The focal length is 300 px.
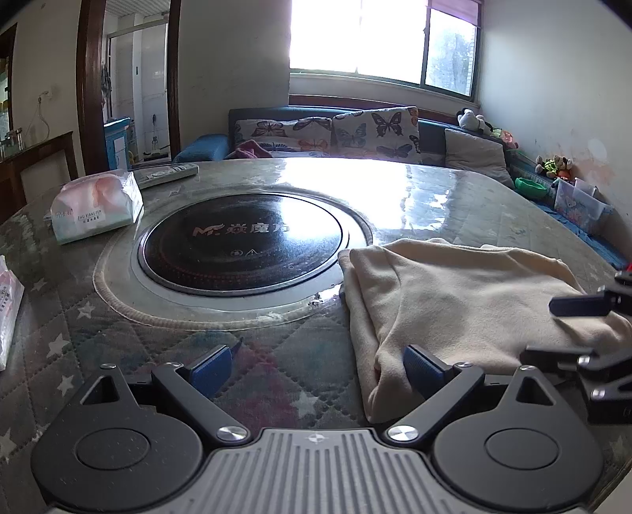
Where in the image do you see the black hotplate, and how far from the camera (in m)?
(243, 247), 0.286 m

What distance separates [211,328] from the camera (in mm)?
192

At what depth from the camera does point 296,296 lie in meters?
0.23

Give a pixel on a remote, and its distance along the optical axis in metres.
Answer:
(166, 174), 0.442 metres

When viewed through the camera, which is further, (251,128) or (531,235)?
(251,128)

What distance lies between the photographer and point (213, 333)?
0.19 meters

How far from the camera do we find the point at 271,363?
171mm

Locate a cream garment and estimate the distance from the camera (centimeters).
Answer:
[454,301], 19.0 centimeters

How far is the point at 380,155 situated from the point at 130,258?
5.865 feet

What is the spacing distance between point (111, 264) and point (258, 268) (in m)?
0.16

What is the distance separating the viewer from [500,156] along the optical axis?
187.1 cm

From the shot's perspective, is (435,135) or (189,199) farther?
(435,135)

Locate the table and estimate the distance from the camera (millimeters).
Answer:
[117, 319], 186 millimeters

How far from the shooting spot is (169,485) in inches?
1.60

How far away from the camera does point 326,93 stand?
7.274ft

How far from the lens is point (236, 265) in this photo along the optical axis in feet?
0.86

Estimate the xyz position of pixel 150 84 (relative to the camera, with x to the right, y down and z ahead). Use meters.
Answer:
(-2.286, -2.651, 2.873)

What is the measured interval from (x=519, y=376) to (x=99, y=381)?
0.445 feet

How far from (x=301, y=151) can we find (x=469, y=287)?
1.62 metres

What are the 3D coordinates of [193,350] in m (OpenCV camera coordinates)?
(-0.080, 0.047, 0.174)

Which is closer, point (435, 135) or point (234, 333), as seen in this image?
point (234, 333)
